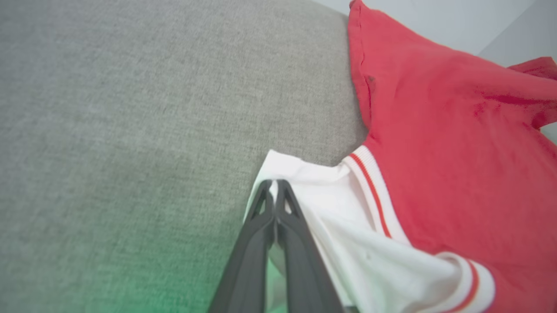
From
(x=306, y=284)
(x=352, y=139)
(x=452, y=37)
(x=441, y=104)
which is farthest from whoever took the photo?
(x=452, y=37)

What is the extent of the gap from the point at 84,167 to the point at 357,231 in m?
0.130

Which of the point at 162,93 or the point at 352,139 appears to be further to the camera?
the point at 352,139

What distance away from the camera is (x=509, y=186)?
160 millimetres

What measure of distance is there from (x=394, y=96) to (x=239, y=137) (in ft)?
0.423

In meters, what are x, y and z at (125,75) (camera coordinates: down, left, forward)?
(-0.051, 0.086, 0.117)

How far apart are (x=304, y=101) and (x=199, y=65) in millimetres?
73

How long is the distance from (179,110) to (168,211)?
0.056m

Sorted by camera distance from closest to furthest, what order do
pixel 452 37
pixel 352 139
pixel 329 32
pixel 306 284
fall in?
pixel 306 284
pixel 352 139
pixel 329 32
pixel 452 37

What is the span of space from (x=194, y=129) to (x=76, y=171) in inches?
2.12

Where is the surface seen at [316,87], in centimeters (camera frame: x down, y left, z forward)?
(-5.8, -2.8, 15.8)

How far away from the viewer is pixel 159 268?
0.276 feet

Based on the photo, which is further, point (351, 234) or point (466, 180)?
point (466, 180)

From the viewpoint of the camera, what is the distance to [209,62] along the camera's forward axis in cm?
14.0

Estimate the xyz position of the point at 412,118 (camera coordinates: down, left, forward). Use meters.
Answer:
(-0.037, -0.105, 0.164)

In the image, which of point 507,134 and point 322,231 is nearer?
point 322,231

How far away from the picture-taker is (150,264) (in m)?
0.084

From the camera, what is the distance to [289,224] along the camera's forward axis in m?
0.075

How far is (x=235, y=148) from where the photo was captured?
11.5 centimetres

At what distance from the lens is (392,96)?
16.7 centimetres

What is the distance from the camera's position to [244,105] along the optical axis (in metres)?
0.130

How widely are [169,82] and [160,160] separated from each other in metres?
0.051

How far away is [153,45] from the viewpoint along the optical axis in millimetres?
134
